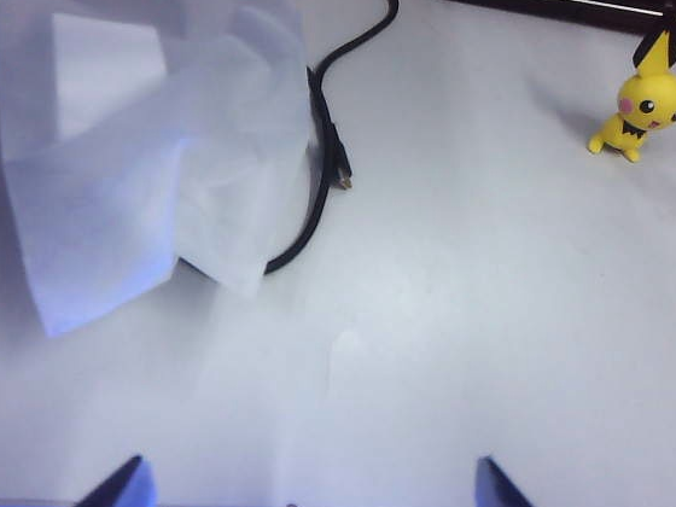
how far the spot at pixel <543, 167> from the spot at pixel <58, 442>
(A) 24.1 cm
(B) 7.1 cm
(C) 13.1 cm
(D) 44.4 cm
(A)
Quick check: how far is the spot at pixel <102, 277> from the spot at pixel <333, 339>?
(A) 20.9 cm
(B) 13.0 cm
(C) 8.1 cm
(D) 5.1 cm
(C)
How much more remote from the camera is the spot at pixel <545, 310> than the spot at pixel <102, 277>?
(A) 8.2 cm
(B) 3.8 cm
(A)
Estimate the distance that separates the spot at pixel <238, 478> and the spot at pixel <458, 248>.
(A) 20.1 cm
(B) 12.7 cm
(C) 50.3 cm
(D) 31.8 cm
(B)
